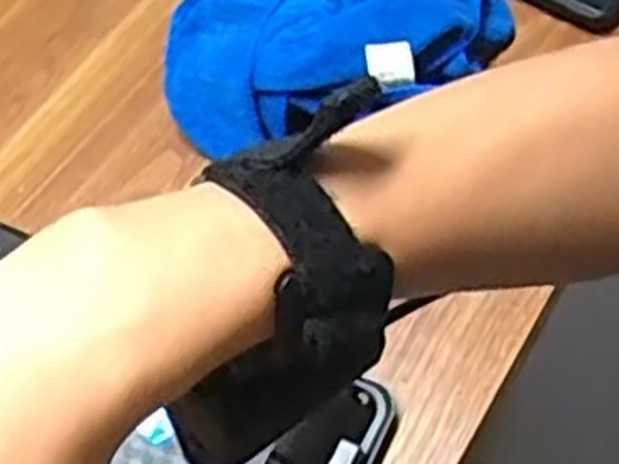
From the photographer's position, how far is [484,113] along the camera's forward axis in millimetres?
304

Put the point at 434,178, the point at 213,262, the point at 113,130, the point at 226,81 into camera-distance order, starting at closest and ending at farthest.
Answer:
the point at 213,262
the point at 434,178
the point at 226,81
the point at 113,130

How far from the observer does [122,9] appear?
2.407 ft

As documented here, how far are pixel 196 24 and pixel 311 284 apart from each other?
40.4 centimetres

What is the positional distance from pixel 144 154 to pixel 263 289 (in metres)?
0.403

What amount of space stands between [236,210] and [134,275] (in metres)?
0.034

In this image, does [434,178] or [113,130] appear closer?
[434,178]

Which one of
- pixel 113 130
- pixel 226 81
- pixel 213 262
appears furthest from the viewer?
pixel 113 130

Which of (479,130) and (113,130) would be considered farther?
(113,130)

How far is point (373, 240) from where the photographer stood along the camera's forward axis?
0.926ft

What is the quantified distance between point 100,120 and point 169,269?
1.396 ft

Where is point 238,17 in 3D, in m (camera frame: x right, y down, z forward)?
(-0.042, -0.129, 0.622)

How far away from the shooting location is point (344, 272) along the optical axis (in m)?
0.271

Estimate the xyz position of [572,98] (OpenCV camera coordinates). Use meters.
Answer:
(0.081, -0.041, 0.310)

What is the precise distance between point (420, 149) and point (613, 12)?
0.407 metres

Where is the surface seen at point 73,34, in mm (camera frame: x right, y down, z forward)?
(-161, -136, 717)

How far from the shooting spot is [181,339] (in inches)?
10.06

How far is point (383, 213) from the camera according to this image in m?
0.283

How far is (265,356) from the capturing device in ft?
0.927

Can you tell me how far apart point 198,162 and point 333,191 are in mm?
363

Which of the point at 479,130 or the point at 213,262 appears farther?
the point at 479,130

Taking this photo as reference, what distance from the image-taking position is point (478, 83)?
0.311 metres

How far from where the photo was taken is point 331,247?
27.0cm
